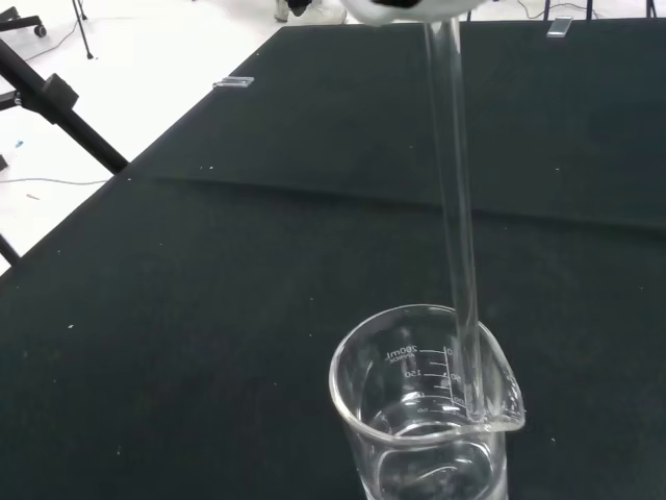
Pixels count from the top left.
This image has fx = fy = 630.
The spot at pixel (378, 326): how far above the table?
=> 3.7 inches
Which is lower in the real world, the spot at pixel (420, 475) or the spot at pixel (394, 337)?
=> the spot at pixel (420, 475)
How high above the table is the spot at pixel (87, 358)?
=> 0.0 inches
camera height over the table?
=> 11.5 inches
